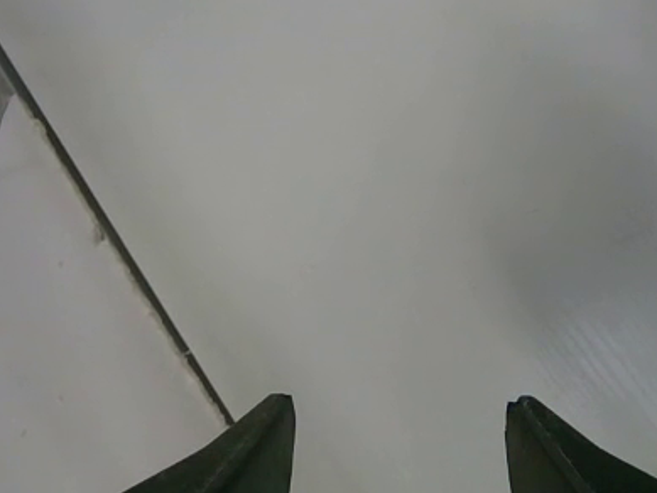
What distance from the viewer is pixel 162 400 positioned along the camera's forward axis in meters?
0.460

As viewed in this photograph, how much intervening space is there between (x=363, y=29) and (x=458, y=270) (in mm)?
121

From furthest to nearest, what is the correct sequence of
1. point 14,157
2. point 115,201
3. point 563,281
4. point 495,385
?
point 14,157 → point 115,201 → point 495,385 → point 563,281

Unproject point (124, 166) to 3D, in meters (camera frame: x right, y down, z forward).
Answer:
(-0.129, -0.050, 0.450)

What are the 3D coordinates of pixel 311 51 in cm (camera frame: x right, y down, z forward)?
(-0.7, -9.5, 34.2)

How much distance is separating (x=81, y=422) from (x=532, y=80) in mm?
429

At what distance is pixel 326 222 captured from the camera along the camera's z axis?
35.2 centimetres

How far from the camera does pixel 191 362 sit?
444 mm

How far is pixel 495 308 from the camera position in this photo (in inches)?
11.72

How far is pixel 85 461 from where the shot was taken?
0.538 metres

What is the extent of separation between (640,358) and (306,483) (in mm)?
219

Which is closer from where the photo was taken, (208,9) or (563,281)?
(563,281)

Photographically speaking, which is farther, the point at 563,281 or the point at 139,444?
the point at 139,444

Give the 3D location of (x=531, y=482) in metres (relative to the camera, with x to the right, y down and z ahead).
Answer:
(0.037, 0.043, 0.114)

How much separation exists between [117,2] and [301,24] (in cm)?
14.4

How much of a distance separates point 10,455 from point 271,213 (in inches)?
15.97

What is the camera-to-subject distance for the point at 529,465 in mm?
116

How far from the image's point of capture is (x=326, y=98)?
34.1 cm

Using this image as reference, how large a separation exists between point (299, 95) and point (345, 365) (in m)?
0.143

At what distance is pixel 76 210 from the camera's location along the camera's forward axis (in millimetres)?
484

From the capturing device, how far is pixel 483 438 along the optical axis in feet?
1.021

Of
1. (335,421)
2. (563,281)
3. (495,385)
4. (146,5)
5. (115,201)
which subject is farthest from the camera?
(115,201)

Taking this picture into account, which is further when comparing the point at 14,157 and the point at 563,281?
the point at 14,157
